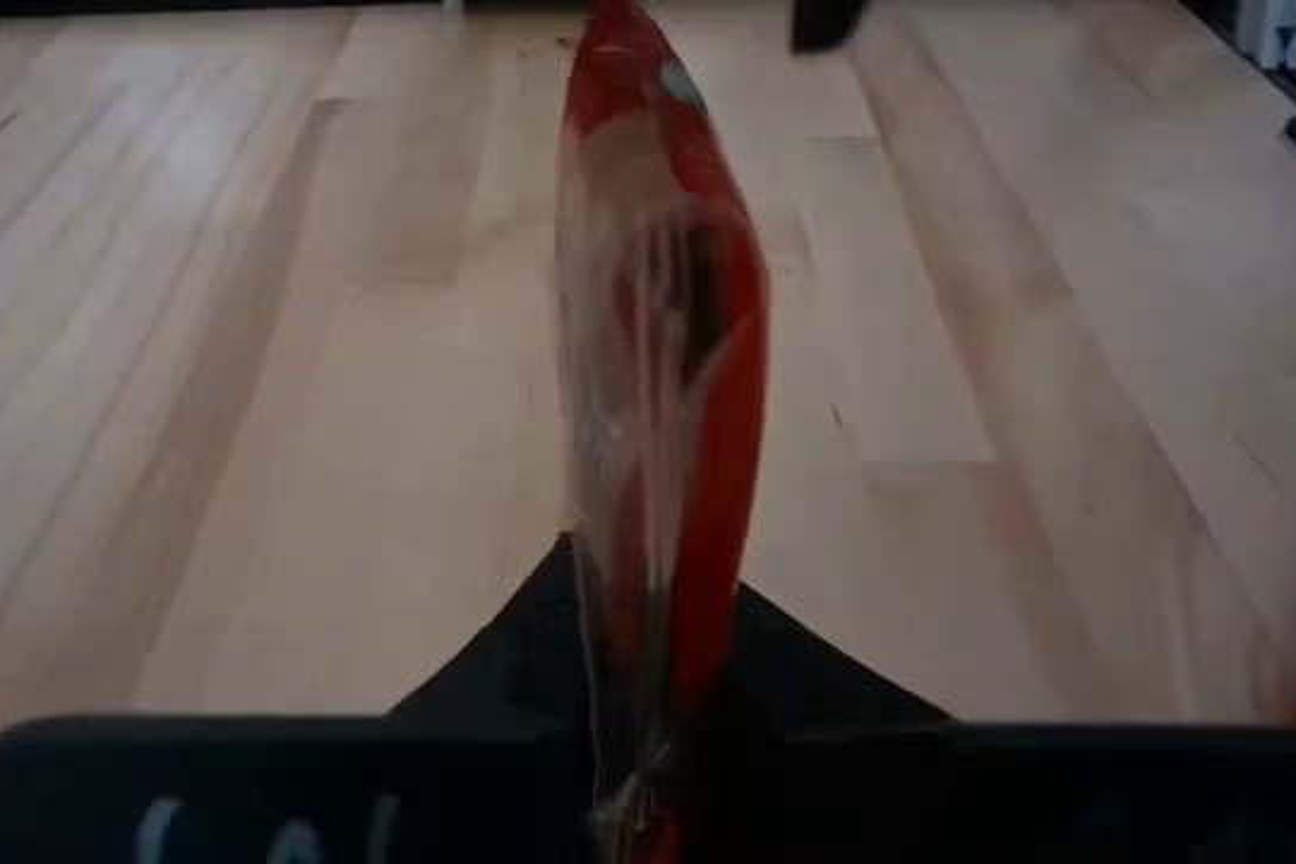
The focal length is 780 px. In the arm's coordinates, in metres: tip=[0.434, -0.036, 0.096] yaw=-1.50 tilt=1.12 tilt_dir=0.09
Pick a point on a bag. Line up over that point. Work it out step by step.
Bag: at (651, 603)
Spot straight below the gripper: (631, 575)
Gap right in the image ≈ -0.001 m
Gap up in the image ≈ -0.022 m
Image right, in the arm's axes = (cos(yaw), sin(yaw)) = (cos(-1.50), sin(-1.50)) = (0.071, -0.997)
Image up, in the arm's axes = (-sin(yaw), cos(yaw)) = (0.997, 0.071)
Move = gap right × image right + gap up × image up = -0.001 × (0.071, -0.997) + (-0.022) × (0.997, 0.071) = (-0.022, -0.001) m
Target = tip + move = (0.434, -0.036) + (-0.022, -0.001) = (0.412, -0.037) m
Distance to move = √((-0.022)² + (-0.001)²) = 0.022 m
Lined up before moving (within 0.02 m)? 0.022 ≥ 0.02, so no
